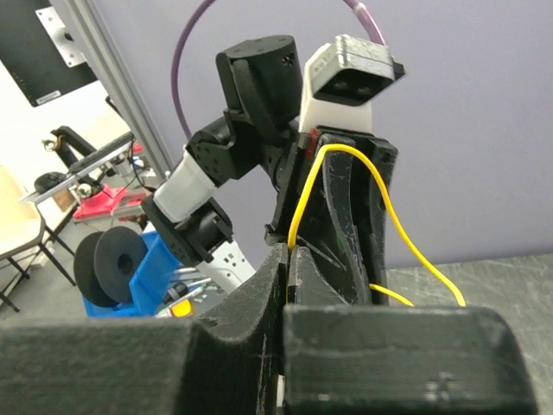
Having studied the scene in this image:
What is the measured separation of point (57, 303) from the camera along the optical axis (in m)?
2.532

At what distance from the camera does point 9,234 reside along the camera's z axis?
2598 mm

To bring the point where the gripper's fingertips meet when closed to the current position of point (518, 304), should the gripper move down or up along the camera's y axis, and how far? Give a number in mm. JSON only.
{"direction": "down", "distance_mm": 176}

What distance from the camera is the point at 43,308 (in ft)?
8.331

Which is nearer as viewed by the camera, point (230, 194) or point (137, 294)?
point (230, 194)

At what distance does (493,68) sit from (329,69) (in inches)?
20.66

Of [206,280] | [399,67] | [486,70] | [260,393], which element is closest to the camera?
[260,393]

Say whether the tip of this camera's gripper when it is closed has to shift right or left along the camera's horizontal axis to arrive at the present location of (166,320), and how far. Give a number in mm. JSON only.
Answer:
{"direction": "left", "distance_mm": 17}

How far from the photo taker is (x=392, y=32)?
59.7 centimetres

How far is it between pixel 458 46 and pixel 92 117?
123.09 inches

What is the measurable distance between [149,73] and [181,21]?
11.9cm

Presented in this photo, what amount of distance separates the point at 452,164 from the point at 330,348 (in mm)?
771

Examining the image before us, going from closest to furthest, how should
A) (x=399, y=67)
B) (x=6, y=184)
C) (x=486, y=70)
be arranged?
(x=399, y=67) < (x=486, y=70) < (x=6, y=184)

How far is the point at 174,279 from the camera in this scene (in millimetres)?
1038

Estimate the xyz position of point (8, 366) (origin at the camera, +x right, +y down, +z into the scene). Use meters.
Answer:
(-0.023, 0.014, 0.034)

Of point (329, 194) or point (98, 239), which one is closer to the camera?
point (329, 194)

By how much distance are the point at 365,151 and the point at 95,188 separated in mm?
1390

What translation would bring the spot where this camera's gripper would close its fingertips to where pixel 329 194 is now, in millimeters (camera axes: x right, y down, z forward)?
(28, -27, 92)

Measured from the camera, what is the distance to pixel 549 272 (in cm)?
73.9

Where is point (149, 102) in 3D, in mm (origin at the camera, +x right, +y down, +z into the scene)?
(-245, -204, 750)

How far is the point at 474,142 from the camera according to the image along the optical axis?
68.1 centimetres

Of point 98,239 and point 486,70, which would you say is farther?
point 98,239

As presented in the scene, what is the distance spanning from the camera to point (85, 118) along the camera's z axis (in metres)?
3.112

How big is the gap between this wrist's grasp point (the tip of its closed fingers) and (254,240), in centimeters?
75.9

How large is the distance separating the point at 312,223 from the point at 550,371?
609 mm

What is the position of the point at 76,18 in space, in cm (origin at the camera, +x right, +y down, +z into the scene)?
(-33.7, -32.0, 65.8)

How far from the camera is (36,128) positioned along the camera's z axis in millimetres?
3208
